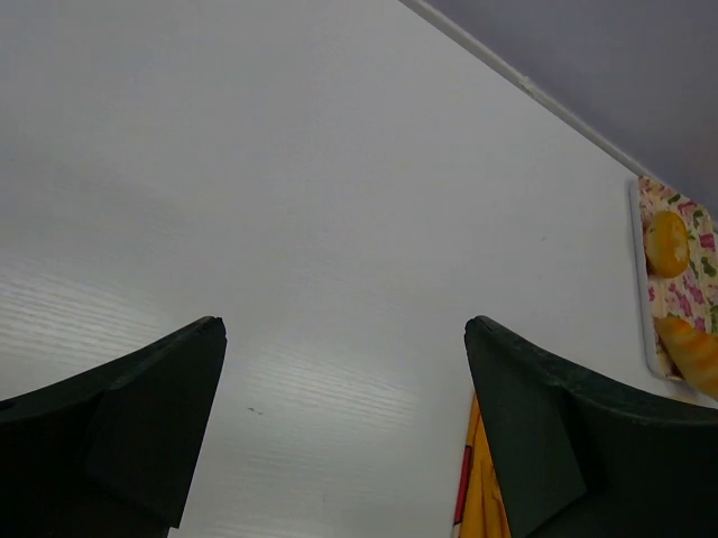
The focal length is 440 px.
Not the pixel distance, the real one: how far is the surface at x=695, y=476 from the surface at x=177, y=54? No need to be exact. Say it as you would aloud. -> four hundred four millimetres
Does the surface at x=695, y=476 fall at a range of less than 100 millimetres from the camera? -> yes
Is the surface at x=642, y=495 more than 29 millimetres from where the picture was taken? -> yes
